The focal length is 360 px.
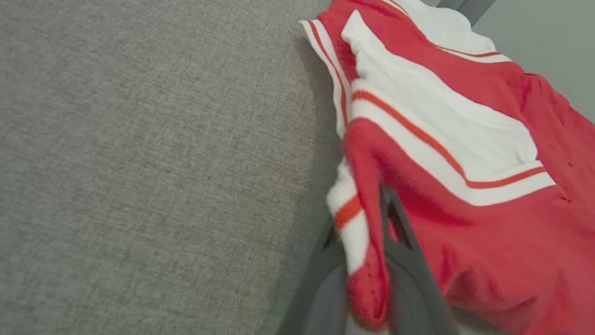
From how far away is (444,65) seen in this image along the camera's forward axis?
0.764 feet

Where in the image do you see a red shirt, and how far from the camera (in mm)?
[545, 232], 172 mm

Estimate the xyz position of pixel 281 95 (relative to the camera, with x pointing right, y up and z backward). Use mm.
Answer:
(-7, 34, -170)

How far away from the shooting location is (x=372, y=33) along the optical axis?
0.211 meters

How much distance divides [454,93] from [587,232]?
4.62 inches

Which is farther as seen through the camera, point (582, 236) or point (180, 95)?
point (582, 236)

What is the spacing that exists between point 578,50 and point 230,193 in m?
0.709

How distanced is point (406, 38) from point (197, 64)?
14.1 cm

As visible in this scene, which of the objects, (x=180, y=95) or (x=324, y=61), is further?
(x=324, y=61)

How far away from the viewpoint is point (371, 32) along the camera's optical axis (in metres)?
0.192

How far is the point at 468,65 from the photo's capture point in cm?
25.1

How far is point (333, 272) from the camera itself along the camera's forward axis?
0.231ft

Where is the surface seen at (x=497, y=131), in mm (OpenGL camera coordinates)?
(117, 22, -193)

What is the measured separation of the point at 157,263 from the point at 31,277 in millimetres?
31

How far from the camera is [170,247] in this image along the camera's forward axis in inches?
4.72

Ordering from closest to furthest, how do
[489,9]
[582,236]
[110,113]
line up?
1. [110,113]
2. [582,236]
3. [489,9]

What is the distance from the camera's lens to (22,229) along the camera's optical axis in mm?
111

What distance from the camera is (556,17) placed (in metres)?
0.528
